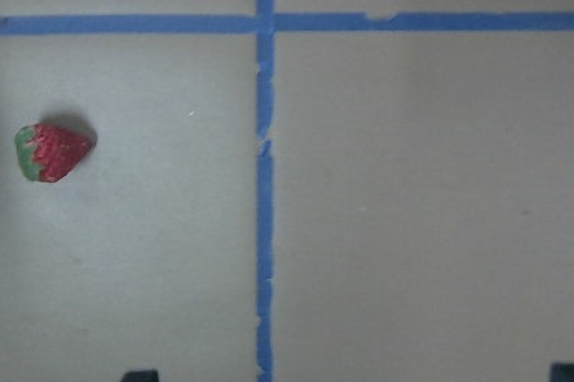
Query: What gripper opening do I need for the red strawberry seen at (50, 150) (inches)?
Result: 1.4 in
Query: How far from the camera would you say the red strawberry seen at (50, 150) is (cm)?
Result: 34.5 cm
